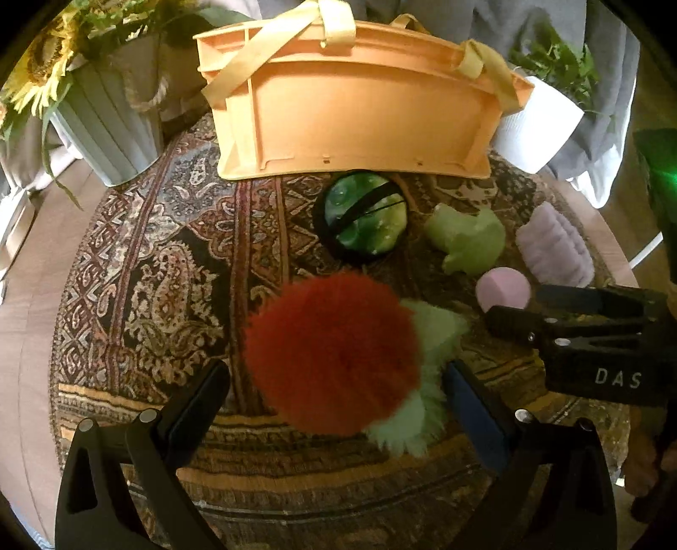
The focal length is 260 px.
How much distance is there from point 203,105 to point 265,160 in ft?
0.805

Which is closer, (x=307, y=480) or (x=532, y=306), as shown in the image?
(x=307, y=480)

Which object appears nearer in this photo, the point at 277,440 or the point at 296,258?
the point at 277,440

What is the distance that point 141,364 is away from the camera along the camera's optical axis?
13.1 cm

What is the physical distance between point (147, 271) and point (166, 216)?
0.058m

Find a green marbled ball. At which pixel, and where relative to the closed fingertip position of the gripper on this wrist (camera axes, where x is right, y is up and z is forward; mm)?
(366, 218), offset (17, 72, 8)

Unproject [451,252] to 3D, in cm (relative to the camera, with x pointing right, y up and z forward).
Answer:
(8.1, 2.4, 16.8)

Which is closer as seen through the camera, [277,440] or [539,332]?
[539,332]

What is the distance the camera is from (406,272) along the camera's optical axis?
183 millimetres

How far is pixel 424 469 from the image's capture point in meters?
0.119

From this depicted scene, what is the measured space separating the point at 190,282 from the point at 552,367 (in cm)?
21.6

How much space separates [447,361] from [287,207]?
0.164m

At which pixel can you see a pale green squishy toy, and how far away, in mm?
[470,241], 156 mm

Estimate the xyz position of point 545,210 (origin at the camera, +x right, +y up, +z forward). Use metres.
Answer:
(0.189, 0.070, 0.170)

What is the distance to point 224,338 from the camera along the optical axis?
0.148 m

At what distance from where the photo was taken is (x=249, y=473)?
0.111 meters

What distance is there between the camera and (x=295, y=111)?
17.0 cm

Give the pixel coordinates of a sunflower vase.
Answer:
(106, 127)

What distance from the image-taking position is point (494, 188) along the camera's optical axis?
10.09 inches

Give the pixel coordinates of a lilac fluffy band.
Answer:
(554, 250)

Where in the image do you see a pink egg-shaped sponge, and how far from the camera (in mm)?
(504, 290), 146 mm

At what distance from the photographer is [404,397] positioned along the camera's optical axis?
94 mm

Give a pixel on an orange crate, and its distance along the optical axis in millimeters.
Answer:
(360, 114), 181 millimeters
